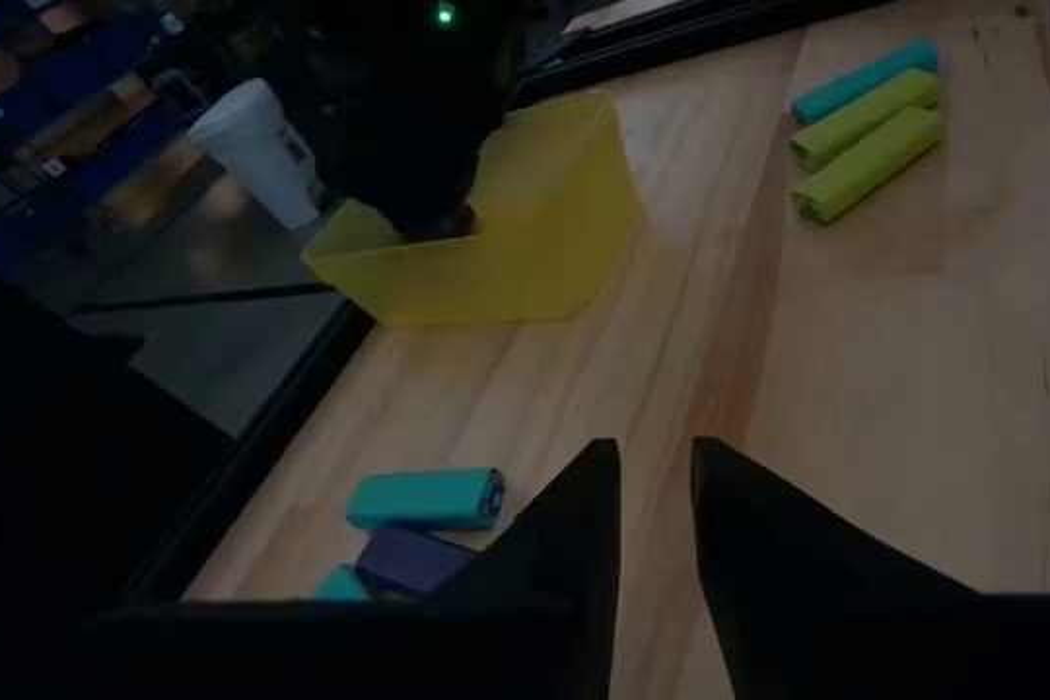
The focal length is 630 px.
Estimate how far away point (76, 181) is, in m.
3.807
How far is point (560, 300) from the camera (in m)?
0.333
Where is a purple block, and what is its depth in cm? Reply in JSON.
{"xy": [411, 560], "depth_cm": 25.5}
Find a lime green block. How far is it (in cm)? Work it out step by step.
Pixel: (821, 142)
Edge pixels: (796, 157), (937, 78)
Size in pixels = sqrt((937 - 796)^2 + (157 - 78)^2) = 162 px
True size: about 7.9 cm
Depth = focal length * true size / size in pixels = 630 * 7.9 / 162 = 30.7 cm
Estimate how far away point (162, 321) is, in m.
3.136
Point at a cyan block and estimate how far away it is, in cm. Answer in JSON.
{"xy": [916, 55], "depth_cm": 33.5}
